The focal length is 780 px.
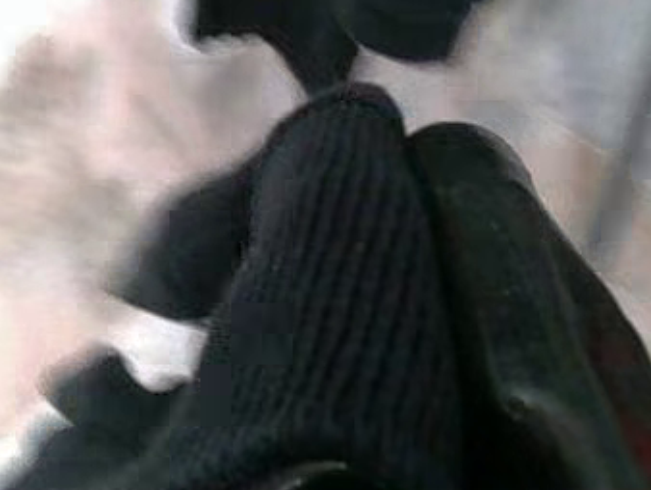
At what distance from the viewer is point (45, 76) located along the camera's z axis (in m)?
0.780

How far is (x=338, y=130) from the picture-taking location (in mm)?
76

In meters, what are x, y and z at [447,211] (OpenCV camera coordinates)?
(0.011, -0.003, 0.072)

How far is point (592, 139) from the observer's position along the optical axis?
787 millimetres

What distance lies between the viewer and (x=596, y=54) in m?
0.812

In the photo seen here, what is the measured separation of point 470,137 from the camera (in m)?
0.082

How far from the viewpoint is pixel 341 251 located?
6.4cm

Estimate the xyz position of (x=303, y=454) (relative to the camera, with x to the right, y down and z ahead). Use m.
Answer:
(-0.002, 0.019, 0.072)

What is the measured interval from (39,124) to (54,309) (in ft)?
0.627

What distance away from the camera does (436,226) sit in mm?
71

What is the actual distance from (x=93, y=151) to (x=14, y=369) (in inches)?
8.60

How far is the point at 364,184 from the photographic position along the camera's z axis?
2.74 inches

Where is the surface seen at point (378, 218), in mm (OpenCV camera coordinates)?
(4, -2, 67)

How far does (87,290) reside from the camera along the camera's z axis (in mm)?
712
